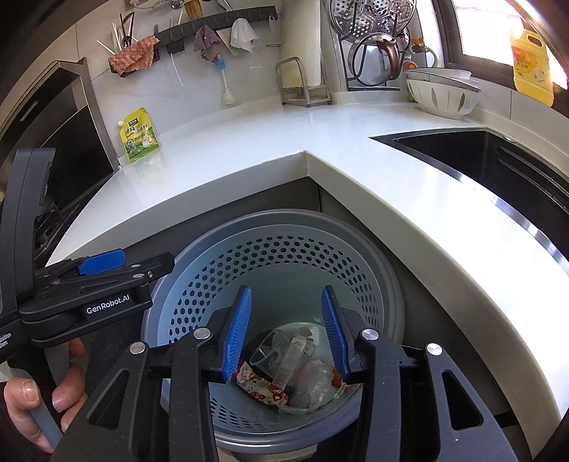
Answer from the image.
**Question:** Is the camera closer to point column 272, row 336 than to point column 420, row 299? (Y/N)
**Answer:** N

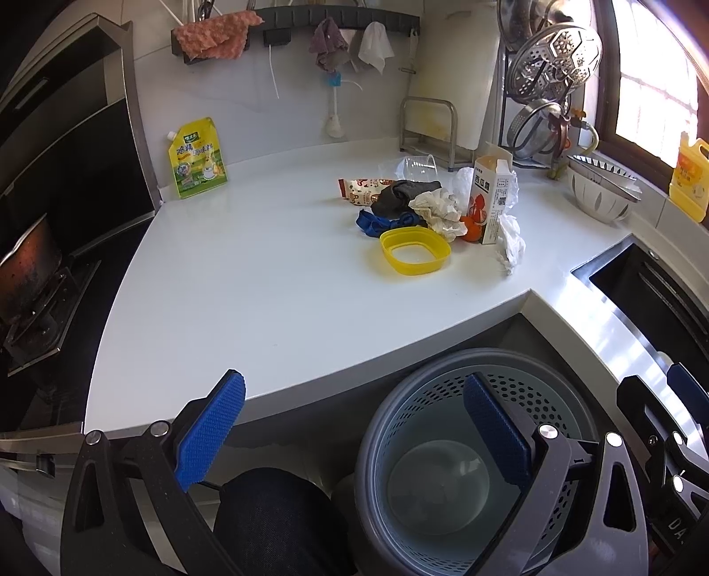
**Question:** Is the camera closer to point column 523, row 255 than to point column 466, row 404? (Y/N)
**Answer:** N

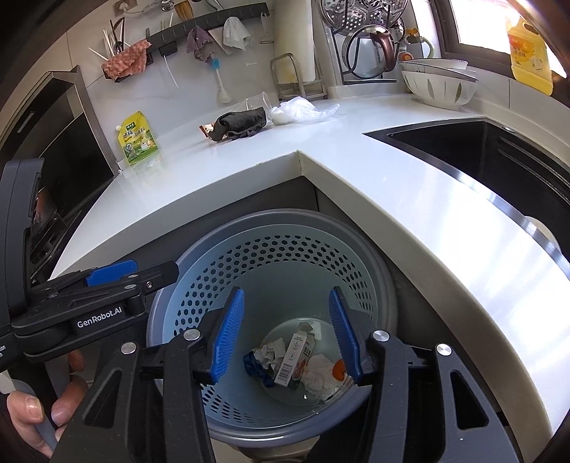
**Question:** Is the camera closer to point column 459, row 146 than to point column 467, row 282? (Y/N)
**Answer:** N

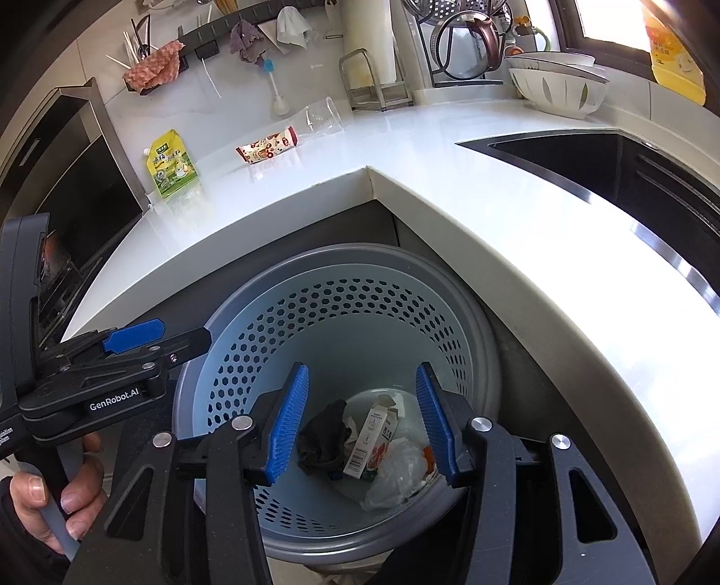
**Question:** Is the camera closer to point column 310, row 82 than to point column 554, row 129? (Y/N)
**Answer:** N

